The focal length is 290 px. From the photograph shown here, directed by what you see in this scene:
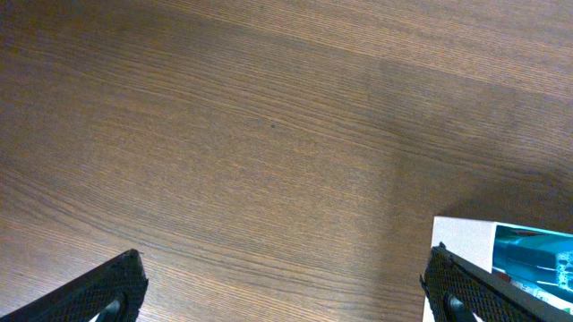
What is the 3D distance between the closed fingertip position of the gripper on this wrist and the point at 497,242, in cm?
18.8

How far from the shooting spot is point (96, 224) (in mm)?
315

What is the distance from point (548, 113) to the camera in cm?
31.2

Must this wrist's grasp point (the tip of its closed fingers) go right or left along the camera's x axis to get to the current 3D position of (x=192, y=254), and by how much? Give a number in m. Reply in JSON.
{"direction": "left", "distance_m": 0.099}

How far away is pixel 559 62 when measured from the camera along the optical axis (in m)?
0.32

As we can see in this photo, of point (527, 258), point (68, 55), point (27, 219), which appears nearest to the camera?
point (527, 258)

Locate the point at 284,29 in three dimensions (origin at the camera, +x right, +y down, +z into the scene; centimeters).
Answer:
(-0.4, -15.6, 34.0)

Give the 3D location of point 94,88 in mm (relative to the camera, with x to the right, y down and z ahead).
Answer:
(-228, -87, 340)

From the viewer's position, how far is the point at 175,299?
300 millimetres

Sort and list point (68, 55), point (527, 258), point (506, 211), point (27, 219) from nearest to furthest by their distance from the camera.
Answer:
1. point (527, 258)
2. point (506, 211)
3. point (27, 219)
4. point (68, 55)

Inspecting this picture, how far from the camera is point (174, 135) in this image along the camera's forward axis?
12.85 inches

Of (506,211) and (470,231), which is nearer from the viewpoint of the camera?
(470,231)

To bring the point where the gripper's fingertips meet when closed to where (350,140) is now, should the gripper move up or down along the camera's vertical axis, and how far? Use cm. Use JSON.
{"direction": "up", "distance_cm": 5.6}

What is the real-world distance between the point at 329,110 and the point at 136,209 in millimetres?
238

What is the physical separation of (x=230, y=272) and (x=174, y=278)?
0.06 m

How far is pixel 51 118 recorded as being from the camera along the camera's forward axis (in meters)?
0.34

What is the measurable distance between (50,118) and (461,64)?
18.77 inches

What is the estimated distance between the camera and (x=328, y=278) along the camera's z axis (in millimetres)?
297

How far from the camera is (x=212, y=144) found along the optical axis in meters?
0.32

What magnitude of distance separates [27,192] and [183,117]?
195 mm

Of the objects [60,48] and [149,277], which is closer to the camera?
[149,277]

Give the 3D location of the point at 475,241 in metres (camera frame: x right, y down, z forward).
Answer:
(0.146, 0.062, 0.224)

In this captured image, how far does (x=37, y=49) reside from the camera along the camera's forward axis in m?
0.35

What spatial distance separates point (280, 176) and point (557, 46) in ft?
1.12

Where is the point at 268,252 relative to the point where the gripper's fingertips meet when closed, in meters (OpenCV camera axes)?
(-0.019, 0.061, 0.208)

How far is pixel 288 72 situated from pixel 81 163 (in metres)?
0.26

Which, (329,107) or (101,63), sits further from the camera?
(101,63)
